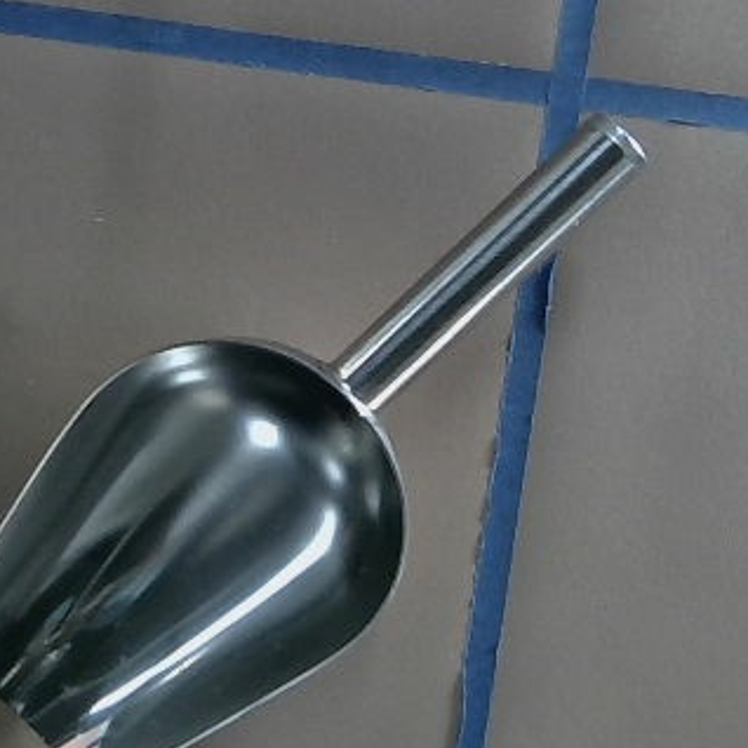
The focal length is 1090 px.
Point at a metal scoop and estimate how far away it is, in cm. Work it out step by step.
Location: (201, 539)
Endpoints: (24, 716), (614, 125)
Size in the image = √((614 - 24)² + (716 - 125)²) = 835 px
Actual size ≈ 23.4 cm
Depth = focal length × actual size / size in the image = 1090 × 23.4 / 835 = 30.5 cm
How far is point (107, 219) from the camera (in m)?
0.329
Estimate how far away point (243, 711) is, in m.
0.311
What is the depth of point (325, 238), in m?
0.328
